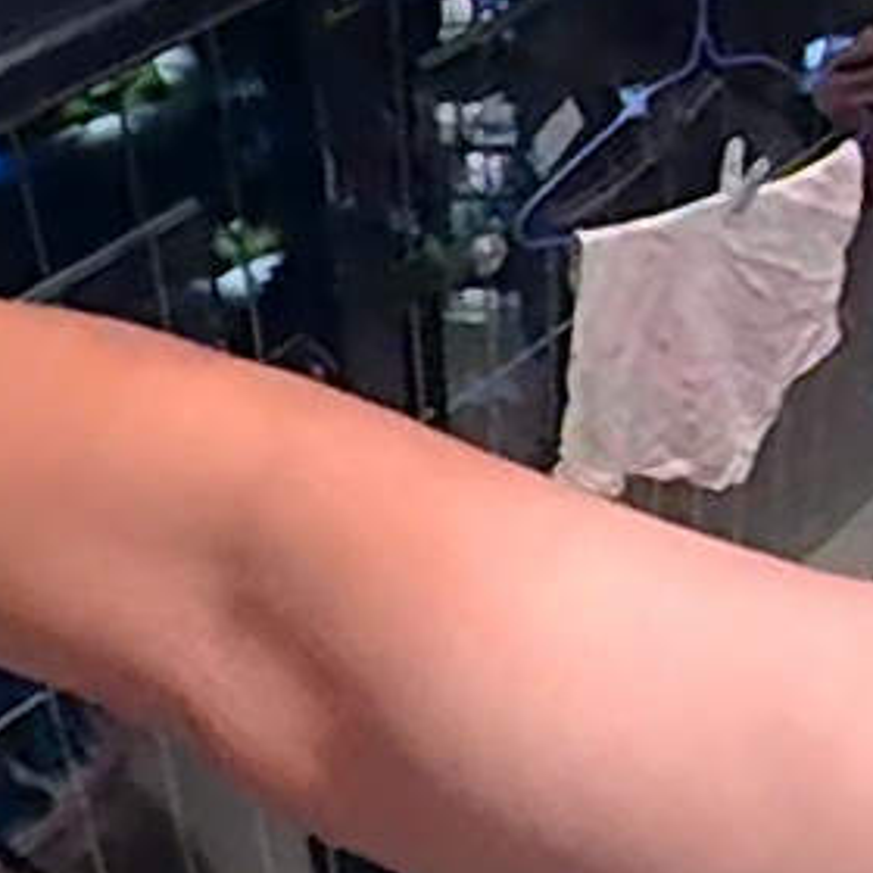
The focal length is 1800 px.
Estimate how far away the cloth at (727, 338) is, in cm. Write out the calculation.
Endpoints: (732, 139), (729, 488)
Real span: about 23.9 cm
Span in the image = sqrt((732 - 729)^2 + (488 - 139)^2) = 349 px
Depth = focal length * real span / span in the image = 1800 * 23.9 / 349 = 123.3 cm
